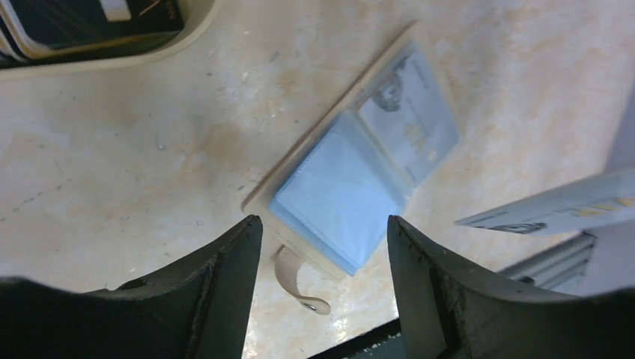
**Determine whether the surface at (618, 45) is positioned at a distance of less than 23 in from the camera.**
Yes.

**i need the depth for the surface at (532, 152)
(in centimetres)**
34.5 cm.

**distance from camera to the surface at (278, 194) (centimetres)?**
18.1 cm.

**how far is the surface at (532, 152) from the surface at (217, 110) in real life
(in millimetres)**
335 mm.

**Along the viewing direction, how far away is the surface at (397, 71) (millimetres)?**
211 mm.

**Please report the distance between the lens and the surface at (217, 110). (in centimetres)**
15.9 cm.

